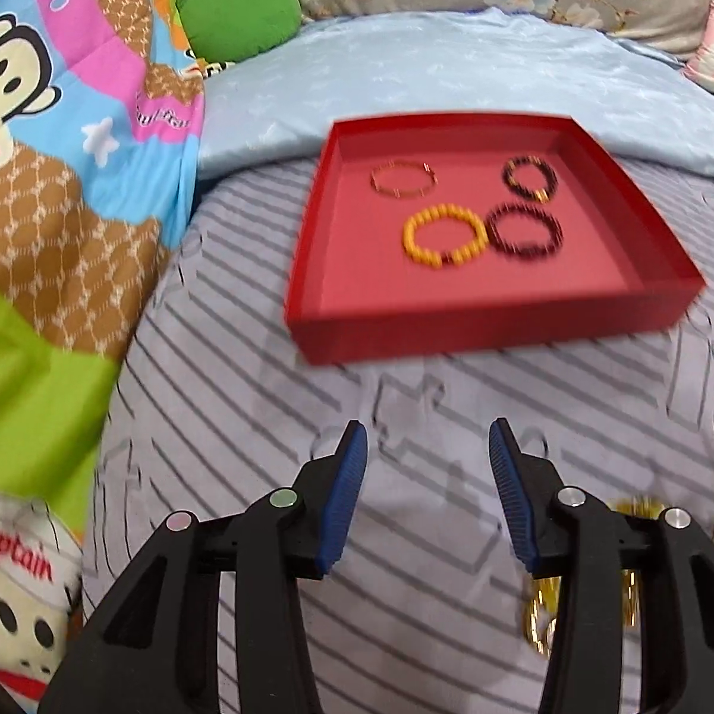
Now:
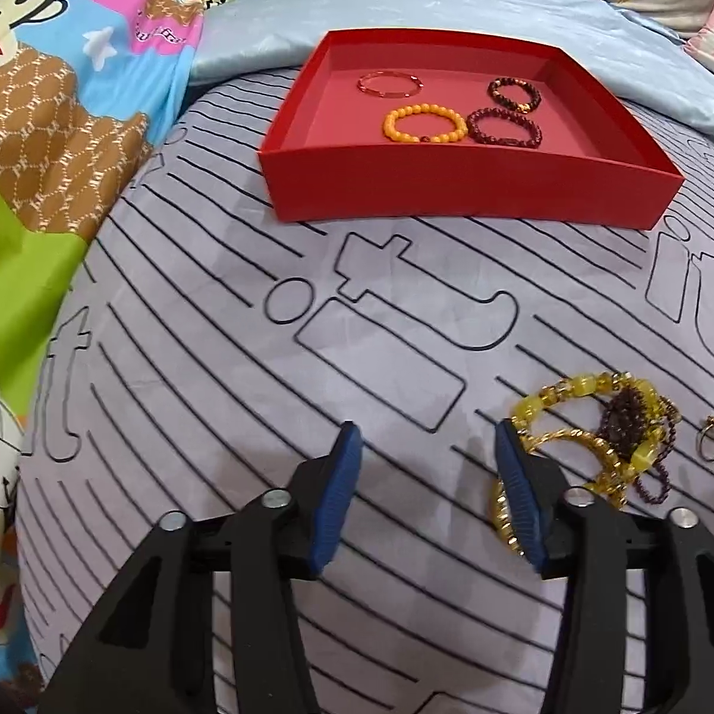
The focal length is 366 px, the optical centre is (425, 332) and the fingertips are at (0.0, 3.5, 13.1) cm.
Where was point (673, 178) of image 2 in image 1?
[697, 285]
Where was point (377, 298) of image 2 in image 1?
[415, 448]
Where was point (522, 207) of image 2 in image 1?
[549, 331]
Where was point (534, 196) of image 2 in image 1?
[560, 323]
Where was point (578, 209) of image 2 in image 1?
[604, 325]
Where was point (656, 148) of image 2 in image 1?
[677, 247]
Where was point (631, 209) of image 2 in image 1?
[655, 317]
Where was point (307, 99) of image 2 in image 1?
[322, 215]
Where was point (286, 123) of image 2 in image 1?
[306, 255]
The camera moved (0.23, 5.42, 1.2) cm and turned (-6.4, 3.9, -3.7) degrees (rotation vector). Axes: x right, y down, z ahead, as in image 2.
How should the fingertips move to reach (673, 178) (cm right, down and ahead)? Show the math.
In image 1: (697, 285)
Lens distortion: too large to triangulate
Estimated depth ≈ 16.5 cm
Right of the camera ≈ 14.6 cm
Down from the camera ≈ -9.1 cm
Offset = (right, down, depth) - fingertips = (14.6, -9.1, 16.5) - (0.0, 3.5, 13.1) = (14.6, -12.6, 3.4) cm
Is that point where the fingertips would close? no
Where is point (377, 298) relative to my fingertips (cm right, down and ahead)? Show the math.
In image 1: (415, 448)
Lens distortion: small
With the camera's turn undone = (415, 448) rotated by (6.4, -3.9, 3.7) degrees = (385, 403)
Disparity in y = 403 - 298 = 105 px
Pixels from centre = 403 - 332 = 71 px
Depth = (focal length × move down - pixels from centre × move ahead) / disparity = (366 × 5.42 - 71 × 1.2) / 105 = (1983.72 - 85.2) / 105 = 1898.52 / 105 = 18.1 cm
Right of the camera = (x - centre x) × depth / focal length = (377 - 425) × 18.1 / 366 = -2.4 cm
Down from the camera = (y - centre y) × depth / focal length = (298 - 332) × 18.1 / 366 = -1.7 cm
Offset = (right, down, depth) - fingertips = (-2.4, -1.7, 18.1) - (0.0, 3.5, 13.1) = (-2.4, -5.2, 5.0) cm
Is that point where the fingertips would close? no
